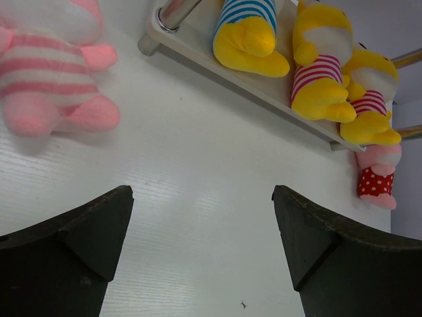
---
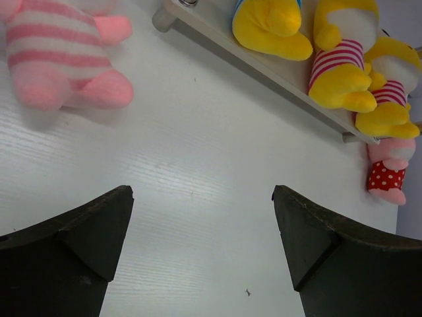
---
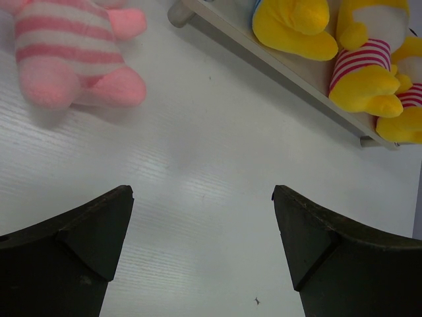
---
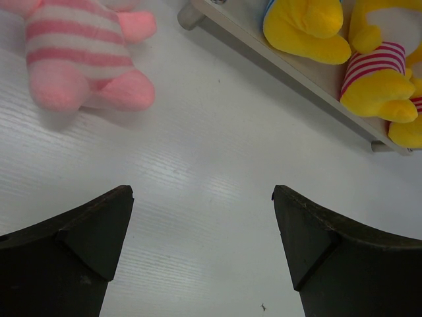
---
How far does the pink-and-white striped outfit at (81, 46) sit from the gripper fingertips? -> Distance is 5.6 inches.
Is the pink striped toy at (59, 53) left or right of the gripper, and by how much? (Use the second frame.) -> Approximately 4.5 inches to the left.
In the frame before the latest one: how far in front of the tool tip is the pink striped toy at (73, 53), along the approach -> Around 4.0 inches to go.
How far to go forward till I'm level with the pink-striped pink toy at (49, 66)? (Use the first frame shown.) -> Around 4.7 inches to go.
